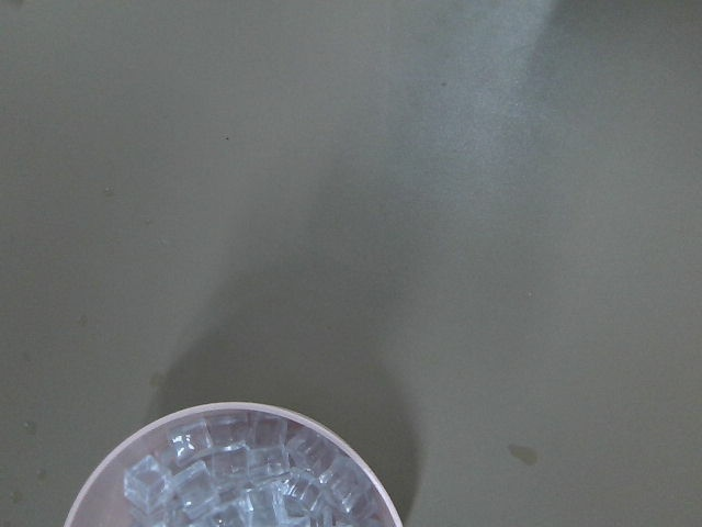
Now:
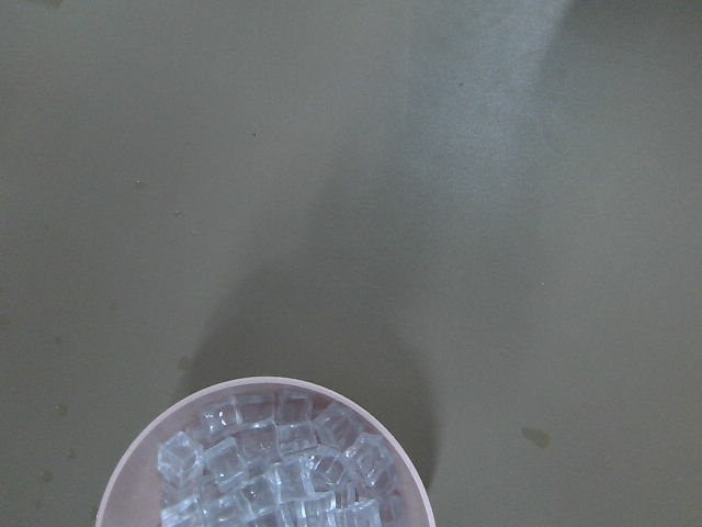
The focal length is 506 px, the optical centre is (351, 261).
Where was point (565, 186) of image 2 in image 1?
[554, 190]
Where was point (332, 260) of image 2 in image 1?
[310, 271]
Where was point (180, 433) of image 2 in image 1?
[148, 457]
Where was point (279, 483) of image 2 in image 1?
[250, 510]
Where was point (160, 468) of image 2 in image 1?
[127, 494]
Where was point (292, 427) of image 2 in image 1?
[264, 451]
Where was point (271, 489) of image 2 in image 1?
[241, 516]
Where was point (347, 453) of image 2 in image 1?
[321, 479]
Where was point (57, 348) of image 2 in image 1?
[25, 364]
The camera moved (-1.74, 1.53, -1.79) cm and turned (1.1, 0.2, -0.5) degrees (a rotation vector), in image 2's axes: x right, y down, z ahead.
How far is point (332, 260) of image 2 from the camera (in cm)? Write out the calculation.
Same point in image 1: (310, 271)
Lens distortion: small
Corrected for the turn = (310, 271) rotated by (-1.1, -0.2, 0.5) degrees = (308, 280)
Parallax in x = 308 - 332 = -24 px
Pixels from centre = 308 - 351 = -43 px
Depth = (focal length * move right - pixels from centre * move ahead) / parallax = (506 * (-1.74) - (-43) * (-1.79)) / (-24) = (-880.44 - 76.97) / (-24) = -957.41 / (-24) = 39.9 cm
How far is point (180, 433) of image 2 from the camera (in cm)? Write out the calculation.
Same point in image 1: (148, 457)
Lens distortion: small
Corrected for the turn = (148, 457) rotated by (-1.1, -0.2, 0.5) degrees = (143, 467)
Parallax in x = 143 - 180 = -37 px
Pixels from centre = 143 - 351 = -208 px
Depth = (focal length * move right - pixels from centre * move ahead) / parallax = (506 * (-1.74) - (-208) * (-1.79)) / (-37) = (-880.44 - 372.32) / (-37) = -1252.76 / (-37) = 33.9 cm
